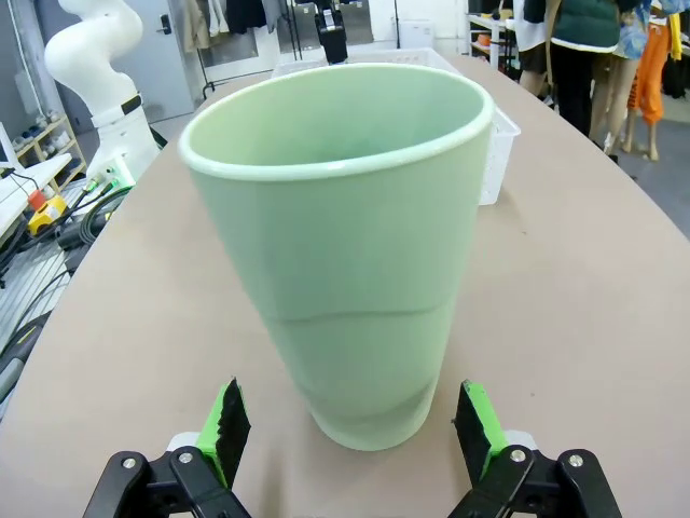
How far from the camera would you say the cup located at <340, 248> is?
[A] 20 centimeters
[B] 13 centimeters
[C] 5 centimeters
[D] 8 centimeters
D
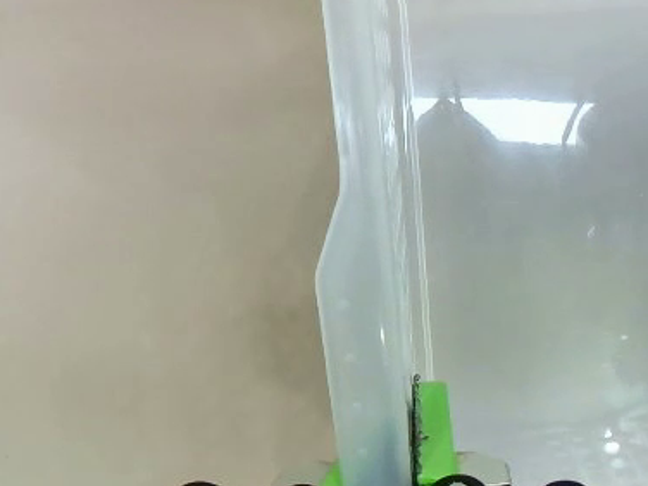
How far from the camera would you say the white perforated plastic basket located at <362, 242> is?
[A] 7 centimeters
[B] 11 centimeters
B
